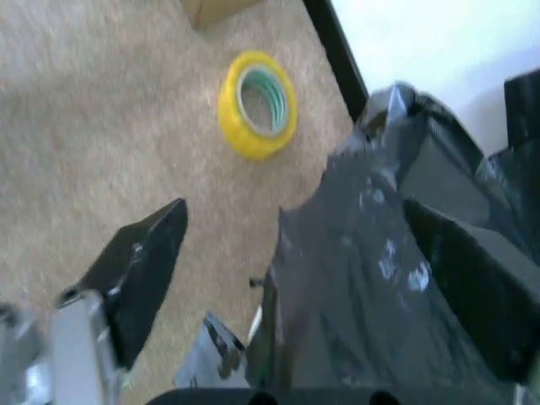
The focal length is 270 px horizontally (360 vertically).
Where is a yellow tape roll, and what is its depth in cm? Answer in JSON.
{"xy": [254, 67], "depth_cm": 43.3}
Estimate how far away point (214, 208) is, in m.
0.399
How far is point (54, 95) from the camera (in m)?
0.313
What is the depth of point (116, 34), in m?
0.360
